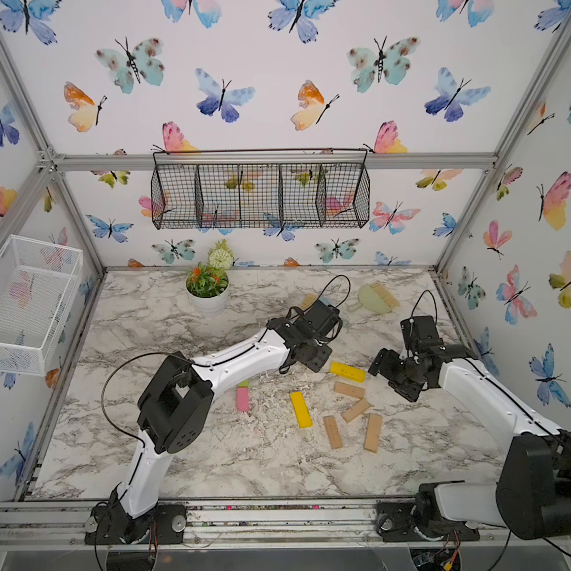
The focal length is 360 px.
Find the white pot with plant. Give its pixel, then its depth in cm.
(207, 282), 97.6 cm
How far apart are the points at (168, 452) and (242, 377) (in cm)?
15.3
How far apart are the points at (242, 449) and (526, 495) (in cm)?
57.1
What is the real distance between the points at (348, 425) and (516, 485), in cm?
47.3
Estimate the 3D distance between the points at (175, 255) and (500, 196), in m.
0.99
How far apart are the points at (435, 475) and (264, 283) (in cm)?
70.1
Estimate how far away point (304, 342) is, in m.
0.66
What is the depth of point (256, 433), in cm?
88.1
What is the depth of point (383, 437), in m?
0.88
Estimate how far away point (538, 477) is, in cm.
42.0
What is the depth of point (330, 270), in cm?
124.0
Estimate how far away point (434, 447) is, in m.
0.86
